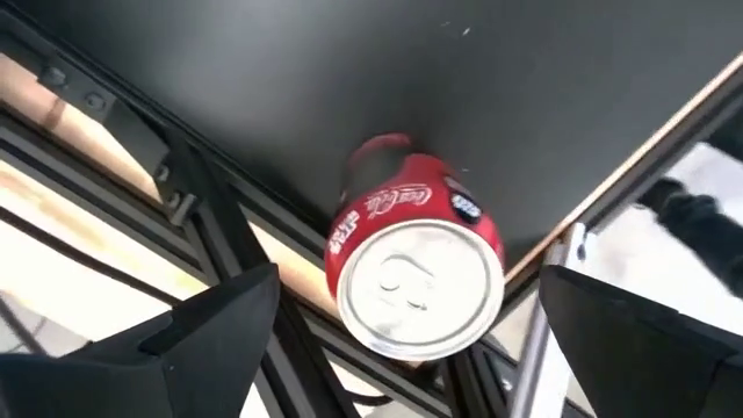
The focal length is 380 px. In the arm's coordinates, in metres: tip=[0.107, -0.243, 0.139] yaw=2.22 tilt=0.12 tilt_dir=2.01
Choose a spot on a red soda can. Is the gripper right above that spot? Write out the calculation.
Red soda can: pixel (417, 261)
Spot straight below the gripper: (394, 237)
Error right in the picture ~ 0.009 m
Error up in the picture ~ -0.010 m
Picture right, in the arm's axes = (cos(yaw), sin(yaw)) = (cos(2.22), sin(2.22)) = (-0.605, 0.797)
Picture up, in the arm's axes = (-sin(yaw), cos(yaw)) = (-0.797, -0.605)
Move = error right * picture right + error up * picture up = 0.009 * (-0.605, 0.797) + (-0.010) * (-0.797, -0.605) = (0.003, 0.013) m
New position = tip + move = (0.107, -0.243) + (0.003, 0.013) = (0.110, -0.230) m
Length of the move = sqrt(0.003**2 + 0.013**2) = 0.013 m
Lined up (within 0.02 m)? 0.013 < 0.02, so yes
